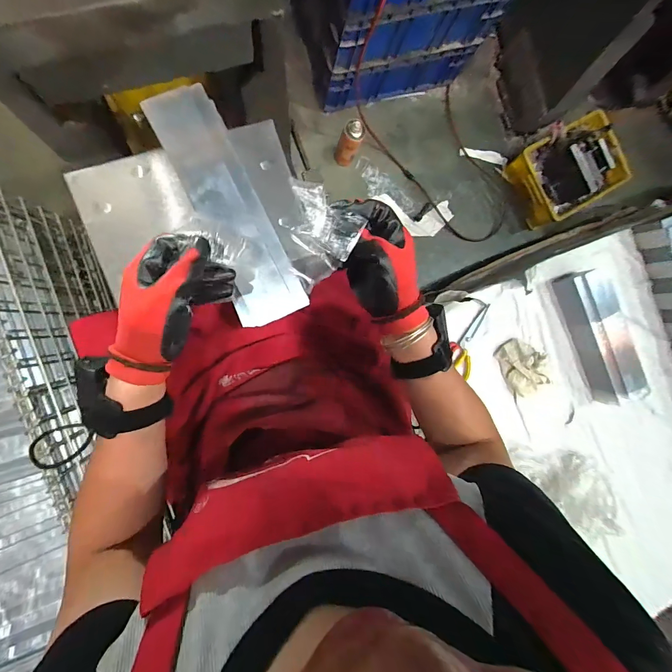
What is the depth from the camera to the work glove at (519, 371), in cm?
83.6
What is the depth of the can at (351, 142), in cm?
105.0
